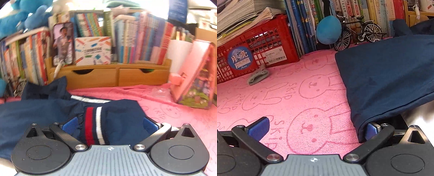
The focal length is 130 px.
Prompt: Depth estimate for the point at (256,99), please.
Response: The camera is 24.6 centimetres from the point at (256,99).

Prompt: is the point at (299,87) further away than 50 centimetres from cam
Response: no

Prompt: Need the closer of the desk at (282,106) and the point at (244,57) to the camera.
Response: The desk at (282,106) is closer.

Prompt: From where this photo was taken, how far away is the point at (239,108)?
Response: Around 23.2 centimetres.

Prompt: I want to know how far the point at (399,24) is from the camera.
Response: Roughly 28.1 centimetres.

Prompt: How far back from the lens is the point at (328,92)?
Response: About 21.9 centimetres.

Prompt: What's the range from the camera to the point at (292,173)?
Response: It's roughly 4.8 centimetres from the lens.

Prompt: what is distance between the desk at (282,106) and the point at (292,173)
Response: About 17.3 centimetres.

